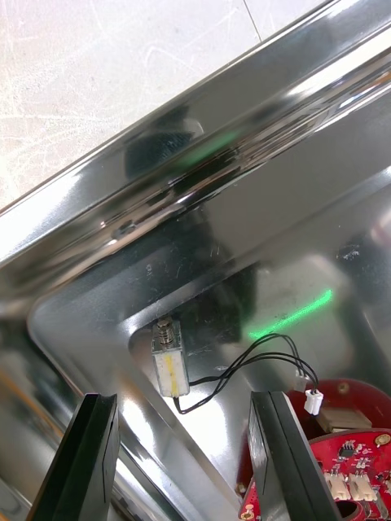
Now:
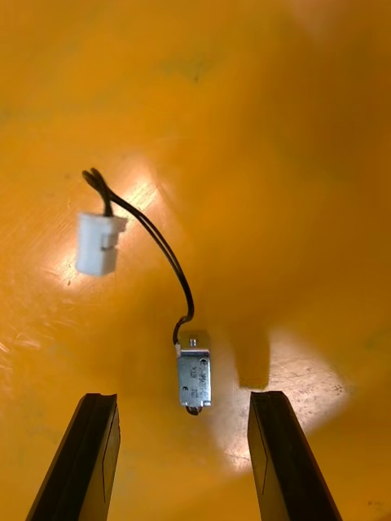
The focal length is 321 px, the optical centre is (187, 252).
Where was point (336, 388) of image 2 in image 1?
out of view
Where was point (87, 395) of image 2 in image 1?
on the gripper
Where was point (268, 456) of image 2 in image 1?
on the gripper
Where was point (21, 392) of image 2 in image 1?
out of view
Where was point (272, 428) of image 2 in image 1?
on the gripper
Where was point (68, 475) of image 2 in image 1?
on the gripper
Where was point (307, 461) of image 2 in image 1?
on the gripper
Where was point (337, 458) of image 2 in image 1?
out of view
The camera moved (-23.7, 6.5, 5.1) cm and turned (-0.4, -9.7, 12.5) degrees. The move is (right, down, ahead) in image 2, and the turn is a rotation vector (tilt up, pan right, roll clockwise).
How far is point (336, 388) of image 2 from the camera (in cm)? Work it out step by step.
Match in image 1: out of view, so can't triangulate
Estimated depth ≈ 11.0 cm
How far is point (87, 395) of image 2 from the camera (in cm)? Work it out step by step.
Match in image 1: it moves with the camera, so can't triangulate
Estimated depth ≈ 9.7 cm
